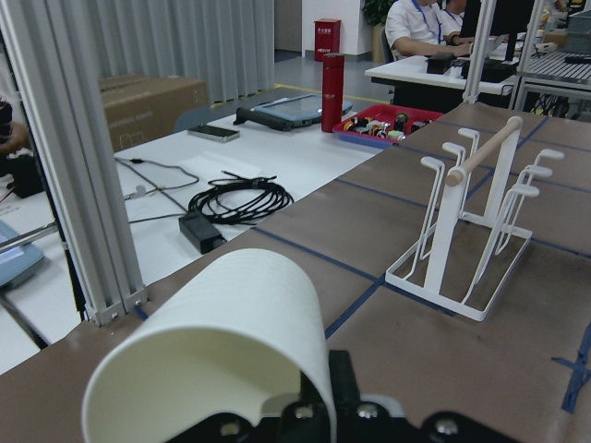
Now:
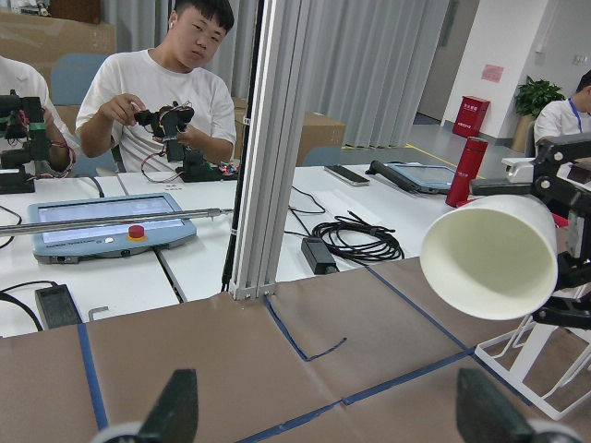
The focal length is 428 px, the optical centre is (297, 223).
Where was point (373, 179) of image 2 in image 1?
[243, 128]
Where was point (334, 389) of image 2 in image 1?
hidden
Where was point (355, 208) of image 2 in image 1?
[229, 165]
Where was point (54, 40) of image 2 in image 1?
out of view
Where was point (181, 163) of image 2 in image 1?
[11, 177]
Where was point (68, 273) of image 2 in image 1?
out of view
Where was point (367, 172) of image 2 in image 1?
[235, 122]
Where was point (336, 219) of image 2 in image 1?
[211, 184]
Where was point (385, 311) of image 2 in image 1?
hidden
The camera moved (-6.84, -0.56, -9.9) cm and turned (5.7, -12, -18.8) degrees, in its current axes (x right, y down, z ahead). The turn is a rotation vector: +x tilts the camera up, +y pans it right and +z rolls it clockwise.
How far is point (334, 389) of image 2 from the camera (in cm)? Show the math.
Match in image 1: hidden, so can't triangulate
Estimated depth: about 52.2 cm
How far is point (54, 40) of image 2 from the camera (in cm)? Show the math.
Match in image 1: out of view, so can't triangulate
Estimated depth: about 240.5 cm
